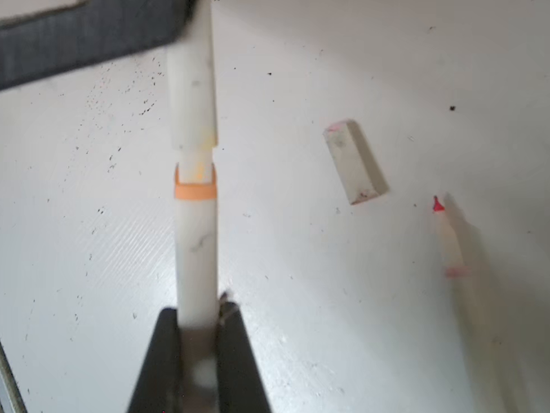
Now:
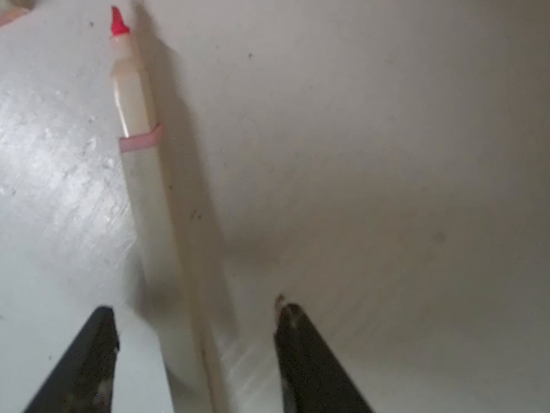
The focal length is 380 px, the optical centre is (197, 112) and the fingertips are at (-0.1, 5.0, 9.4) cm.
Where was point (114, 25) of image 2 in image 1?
[435, 206]
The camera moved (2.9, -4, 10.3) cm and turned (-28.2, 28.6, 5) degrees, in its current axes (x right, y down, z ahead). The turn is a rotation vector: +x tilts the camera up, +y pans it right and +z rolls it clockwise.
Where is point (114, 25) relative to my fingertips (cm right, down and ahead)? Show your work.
Same point in image 1: (435, 206)
Lens distortion: small
With the camera's turn undone = (435, 206) rotated by (28.2, -28.6, -5) degrees = (217, 1)
Disparity in x = 217 - 114 = 103 px
Pixels from centre = 217 - 197 = 20 px
Depth = (focal length * move right - pixels from centre * move ahead) / disparity = (380 * 2.9 - 20 * 10.3) / 103 = (1102 - 206) / 103 = 896 / 103 = 8.7 cm
Right of the camera = (x - centre x) * depth / focal length = (114 - 197) * 8.7 / 380 = -1.9 cm
Down from the camera = (y - centre y) * depth / focal length = (25 - 112) * 8.7 / 380 = -2.0 cm
From the fingertips = (right, down, depth) - fingertips = (-1.9, -2.0, 8.7) - (-0.1, 5.0, 9.4) = (-1.8, -7.0, -0.7) cm
Between the fingers? no
